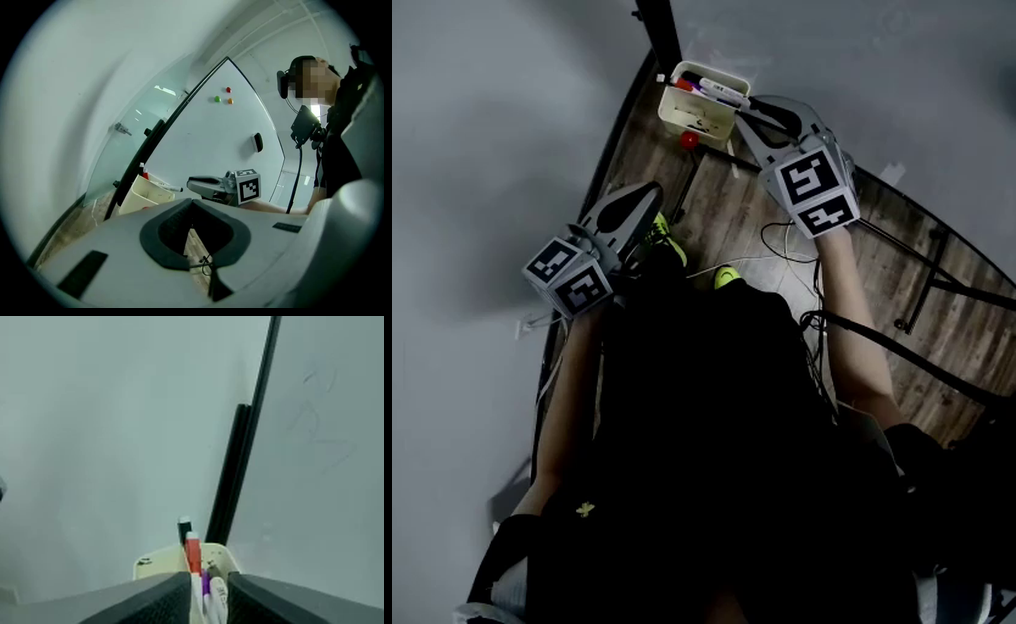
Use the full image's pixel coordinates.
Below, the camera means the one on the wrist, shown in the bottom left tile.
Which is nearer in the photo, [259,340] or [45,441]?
[45,441]

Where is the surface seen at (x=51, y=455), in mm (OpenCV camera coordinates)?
(-397, -38, 556)

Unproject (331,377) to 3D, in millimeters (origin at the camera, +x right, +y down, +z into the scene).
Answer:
(92, -62, 118)

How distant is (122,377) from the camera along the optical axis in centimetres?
55.3

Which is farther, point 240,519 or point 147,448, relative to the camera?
point 147,448

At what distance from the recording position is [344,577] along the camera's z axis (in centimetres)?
8.9

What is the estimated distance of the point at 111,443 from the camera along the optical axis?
0.585 metres

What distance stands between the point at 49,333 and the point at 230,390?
55.1 centimetres

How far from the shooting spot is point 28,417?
0.519 m

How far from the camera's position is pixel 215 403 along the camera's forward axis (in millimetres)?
621

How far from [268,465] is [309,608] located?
0.441ft

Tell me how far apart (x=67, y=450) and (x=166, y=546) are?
0.424 metres

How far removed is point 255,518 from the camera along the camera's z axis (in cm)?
19.1

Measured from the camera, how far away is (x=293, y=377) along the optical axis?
160 mm

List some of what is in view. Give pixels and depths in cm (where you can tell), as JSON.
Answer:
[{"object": "red marker", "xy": [193, 554], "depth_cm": 21.1}, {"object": "purple marker", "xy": [207, 590]}]

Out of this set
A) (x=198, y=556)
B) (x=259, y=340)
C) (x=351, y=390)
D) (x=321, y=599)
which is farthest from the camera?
(x=259, y=340)

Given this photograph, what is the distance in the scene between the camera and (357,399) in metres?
0.097

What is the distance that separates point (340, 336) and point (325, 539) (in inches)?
5.26
